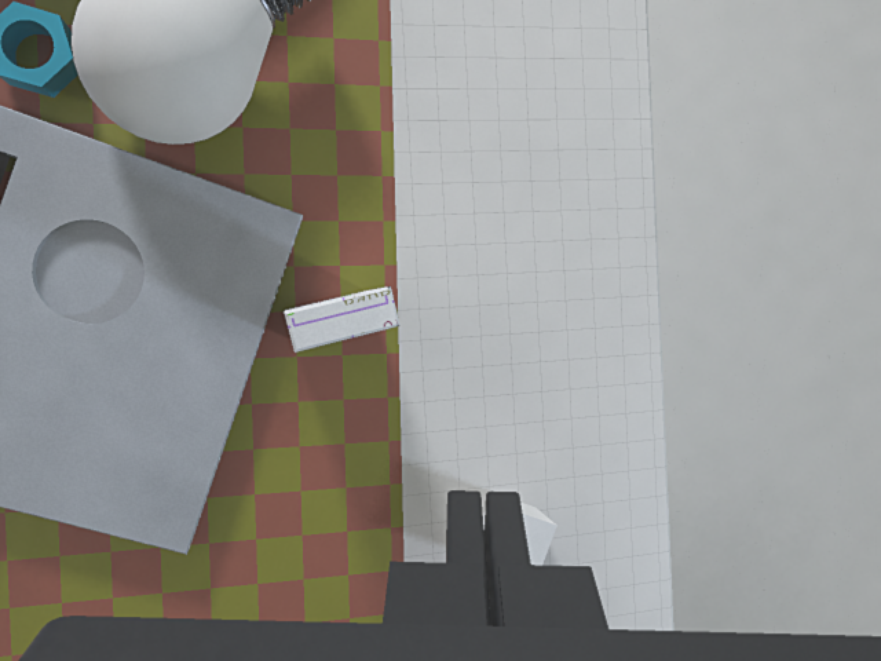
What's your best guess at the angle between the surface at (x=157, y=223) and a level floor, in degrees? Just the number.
0
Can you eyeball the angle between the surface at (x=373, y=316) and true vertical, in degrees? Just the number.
90
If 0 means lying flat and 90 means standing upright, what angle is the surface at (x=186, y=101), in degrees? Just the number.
48
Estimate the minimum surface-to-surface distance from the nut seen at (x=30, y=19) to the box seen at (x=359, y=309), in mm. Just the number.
113
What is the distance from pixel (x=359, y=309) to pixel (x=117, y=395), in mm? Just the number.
106
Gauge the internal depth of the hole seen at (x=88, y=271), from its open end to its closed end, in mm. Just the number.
4
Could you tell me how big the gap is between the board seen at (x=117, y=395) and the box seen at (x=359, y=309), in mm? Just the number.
5
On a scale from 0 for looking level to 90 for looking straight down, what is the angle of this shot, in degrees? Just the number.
78
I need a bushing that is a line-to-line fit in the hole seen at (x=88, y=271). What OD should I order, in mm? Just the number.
37
